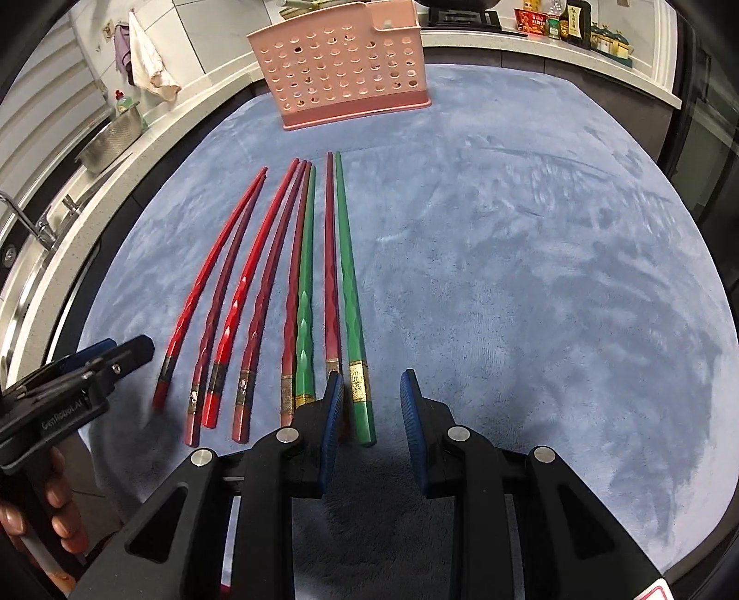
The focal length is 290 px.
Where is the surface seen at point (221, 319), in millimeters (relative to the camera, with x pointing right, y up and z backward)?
(-100, -6, -172)

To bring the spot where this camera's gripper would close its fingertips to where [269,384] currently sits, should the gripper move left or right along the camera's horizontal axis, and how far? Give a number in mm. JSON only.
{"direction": "left", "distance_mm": 55}

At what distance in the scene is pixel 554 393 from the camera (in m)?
0.110

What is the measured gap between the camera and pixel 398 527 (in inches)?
3.81

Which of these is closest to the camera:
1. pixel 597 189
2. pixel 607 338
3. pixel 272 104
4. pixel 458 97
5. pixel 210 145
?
pixel 607 338

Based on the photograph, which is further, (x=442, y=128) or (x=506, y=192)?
(x=442, y=128)

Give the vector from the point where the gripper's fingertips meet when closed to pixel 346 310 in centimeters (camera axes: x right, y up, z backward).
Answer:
(-1.4, 3.6, -2.4)

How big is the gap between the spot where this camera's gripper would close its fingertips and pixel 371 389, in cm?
0.3

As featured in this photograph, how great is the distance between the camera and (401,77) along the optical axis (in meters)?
0.236

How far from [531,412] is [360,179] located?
7.82 inches

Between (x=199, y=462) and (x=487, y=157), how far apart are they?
0.263 m

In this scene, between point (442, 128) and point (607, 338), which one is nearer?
point (607, 338)

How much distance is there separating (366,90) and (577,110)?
0.287m

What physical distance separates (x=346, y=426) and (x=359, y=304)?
2.54 inches

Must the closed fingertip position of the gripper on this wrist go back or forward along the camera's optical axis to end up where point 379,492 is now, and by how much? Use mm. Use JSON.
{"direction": "back", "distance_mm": 23}

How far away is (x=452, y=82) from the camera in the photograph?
307mm

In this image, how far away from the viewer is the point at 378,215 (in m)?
0.186

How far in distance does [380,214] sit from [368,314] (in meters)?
0.076

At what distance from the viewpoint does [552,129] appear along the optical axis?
21.4cm

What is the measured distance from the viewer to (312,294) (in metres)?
0.164

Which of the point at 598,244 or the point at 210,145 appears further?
the point at 210,145

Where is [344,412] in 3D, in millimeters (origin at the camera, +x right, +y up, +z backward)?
(-13, -48, -127)

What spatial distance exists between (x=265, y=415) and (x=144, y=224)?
0.341 meters

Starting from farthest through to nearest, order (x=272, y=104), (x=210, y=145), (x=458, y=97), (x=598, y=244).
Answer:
(x=272, y=104) > (x=210, y=145) > (x=458, y=97) > (x=598, y=244)

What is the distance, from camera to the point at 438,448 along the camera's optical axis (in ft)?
0.242

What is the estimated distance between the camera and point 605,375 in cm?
10.6

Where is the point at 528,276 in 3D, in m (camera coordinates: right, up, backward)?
(0.087, 0.019, -0.142)
